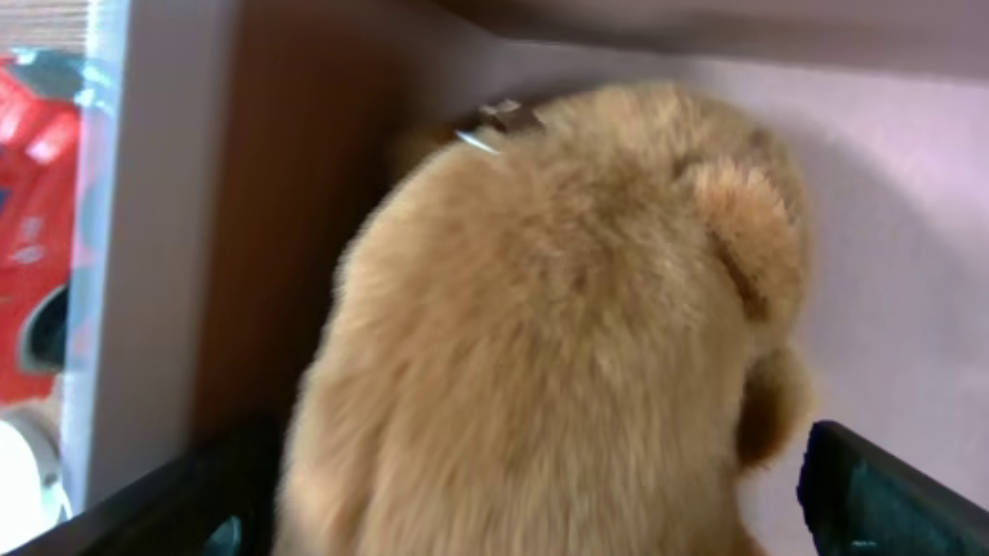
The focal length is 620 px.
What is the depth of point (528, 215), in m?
0.079
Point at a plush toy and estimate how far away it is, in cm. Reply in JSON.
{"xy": [557, 380], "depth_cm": 7.2}
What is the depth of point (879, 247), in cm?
11.9
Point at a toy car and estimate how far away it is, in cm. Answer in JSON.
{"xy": [25, 95], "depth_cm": 15.7}
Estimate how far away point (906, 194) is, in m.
0.117
